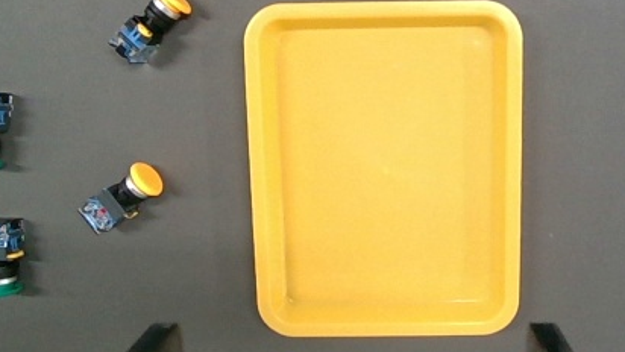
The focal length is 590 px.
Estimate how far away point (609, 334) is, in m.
0.624
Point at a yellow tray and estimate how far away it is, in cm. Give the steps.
Position in the image: (386, 105)
Edge pixels: (382, 3), (386, 334)
Size in the image = √((386 - 382)² + (334 - 3)²) = 331 px
Real size ≈ 33.2 cm
Distance from the camera = focal length × real size / size in the image = 590 × 33.2 / 331 = 59.2 cm
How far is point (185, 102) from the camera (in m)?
0.599
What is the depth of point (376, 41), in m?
0.586
